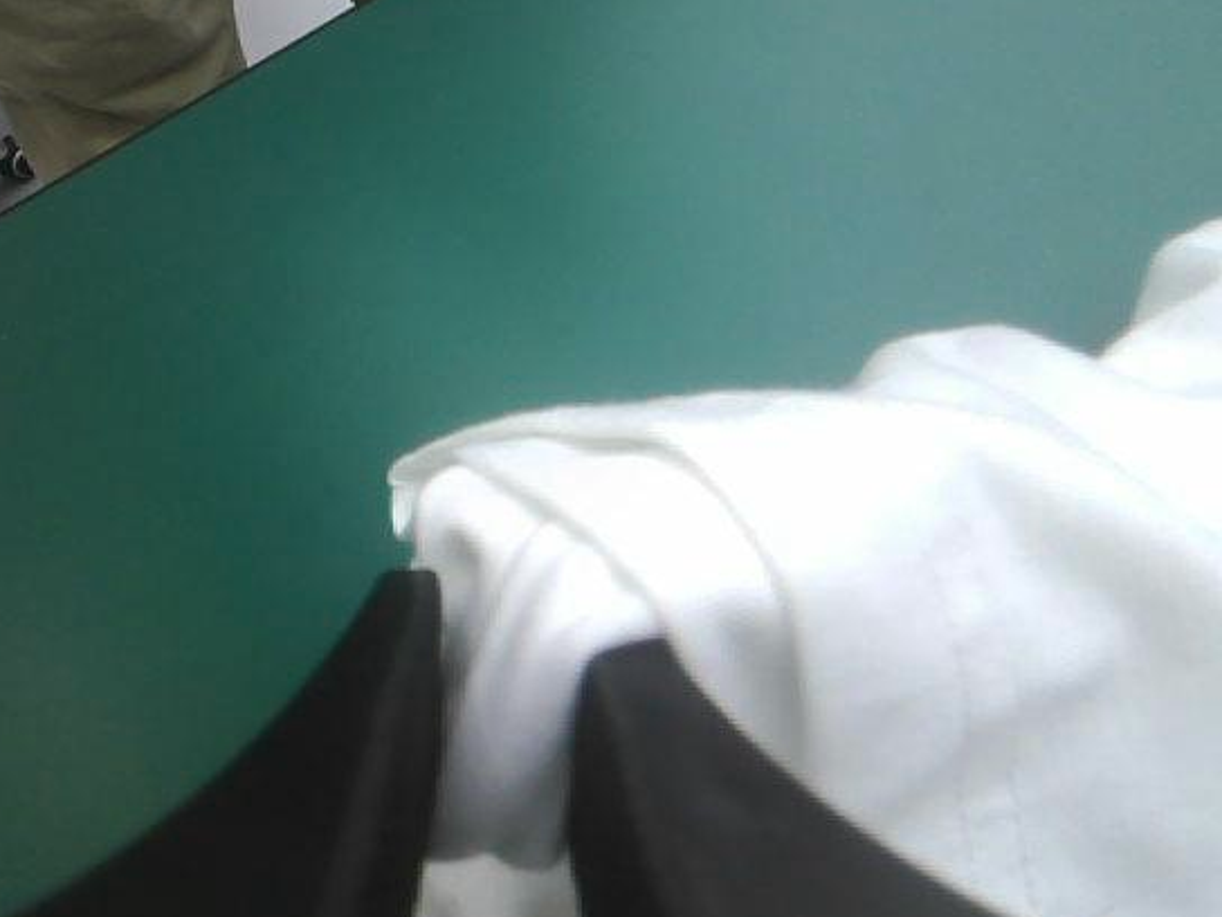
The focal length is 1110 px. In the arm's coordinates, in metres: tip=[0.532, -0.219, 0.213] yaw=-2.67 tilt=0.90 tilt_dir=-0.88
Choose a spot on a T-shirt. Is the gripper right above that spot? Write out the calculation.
T-shirt: pixel (728, 545)
Going straight down, the gripper lands at: (508, 647)
Error right in the image ≈ 0.026 m
Error up in the image ≈ 0.005 m
Image right, in the arm's axes = (cos(yaw), sin(yaw)) = (cos(-2.67), sin(-2.67)) = (-0.891, -0.454)
Image up, in the arm's axes = (-sin(yaw), cos(yaw)) = (0.454, -0.891)
Move = error right * image right + error up * image up = 0.026 * (-0.891, -0.454) + 0.005 * (0.454, -0.891) = (-0.021, -0.016) m
Goal = tip + move = (0.532, -0.219) + (-0.021, -0.016) = (0.511, -0.235) m
Distance to move = sqrt((-0.021)^2 + (-0.016)^2) = 0.026 m
Lined up (within 0.02 m)? 0.026 >= 0.02, so no
